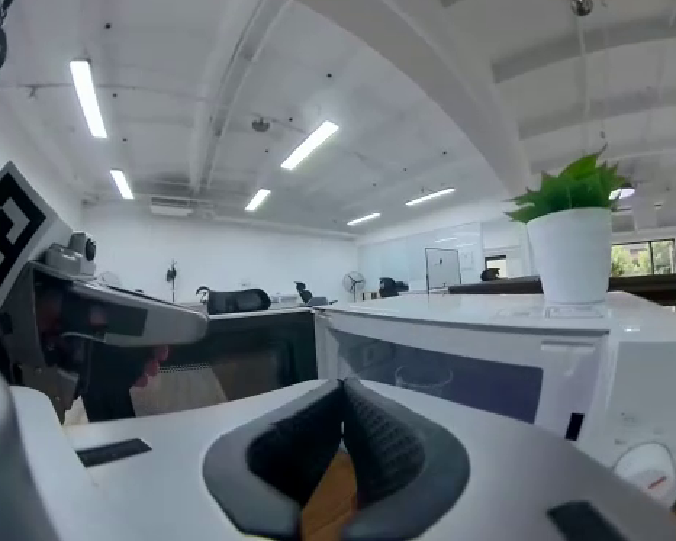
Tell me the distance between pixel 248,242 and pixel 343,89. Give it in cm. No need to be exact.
470 centimeters
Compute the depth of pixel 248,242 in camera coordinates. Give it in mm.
6113 millimeters
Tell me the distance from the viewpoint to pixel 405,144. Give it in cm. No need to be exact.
419 centimeters
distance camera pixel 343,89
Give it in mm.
2739 millimeters
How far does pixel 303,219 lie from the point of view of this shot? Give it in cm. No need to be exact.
680 centimeters
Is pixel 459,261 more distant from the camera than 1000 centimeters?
No
